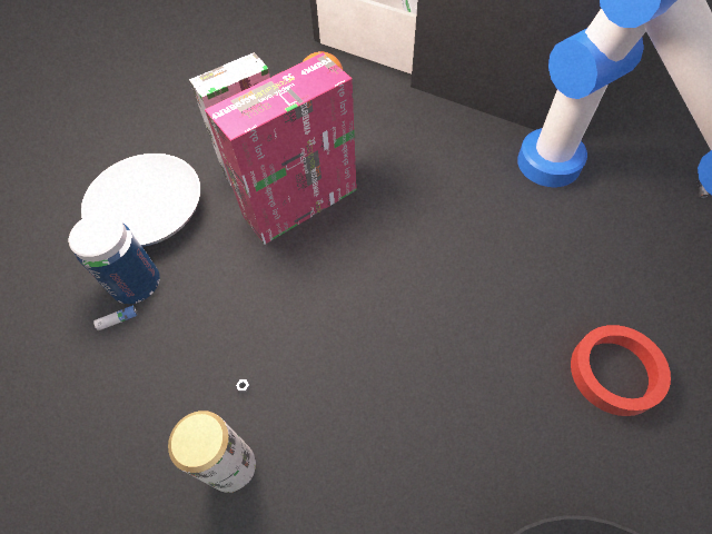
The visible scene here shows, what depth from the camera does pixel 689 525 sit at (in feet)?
1.72

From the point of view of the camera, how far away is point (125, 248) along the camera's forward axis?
594 mm

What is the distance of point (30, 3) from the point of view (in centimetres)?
102.7

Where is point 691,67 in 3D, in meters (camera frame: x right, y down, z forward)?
(0.348, -0.207, 0.531)

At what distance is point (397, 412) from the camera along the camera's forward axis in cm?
59.1

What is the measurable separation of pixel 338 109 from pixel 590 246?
38.6 centimetres

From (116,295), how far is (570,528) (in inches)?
22.63

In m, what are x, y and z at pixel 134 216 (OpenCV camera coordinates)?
(-0.321, -0.073, 0.741)

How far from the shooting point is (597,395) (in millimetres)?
570

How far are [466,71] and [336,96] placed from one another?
298 millimetres

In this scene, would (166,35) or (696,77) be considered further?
(166,35)

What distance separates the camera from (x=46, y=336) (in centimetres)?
65.1

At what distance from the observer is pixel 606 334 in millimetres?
607

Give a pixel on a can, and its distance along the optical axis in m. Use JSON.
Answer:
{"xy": [211, 452], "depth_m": 0.444}

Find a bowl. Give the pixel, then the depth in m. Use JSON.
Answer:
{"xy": [146, 195], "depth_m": 0.760}

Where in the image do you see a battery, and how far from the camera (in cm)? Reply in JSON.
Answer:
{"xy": [115, 317], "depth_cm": 64.7}

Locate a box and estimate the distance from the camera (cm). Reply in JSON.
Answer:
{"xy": [288, 145], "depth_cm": 60.1}

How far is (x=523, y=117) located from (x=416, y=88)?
0.607ft

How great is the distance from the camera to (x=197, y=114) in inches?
33.55

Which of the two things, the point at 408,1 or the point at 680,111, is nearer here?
the point at 680,111
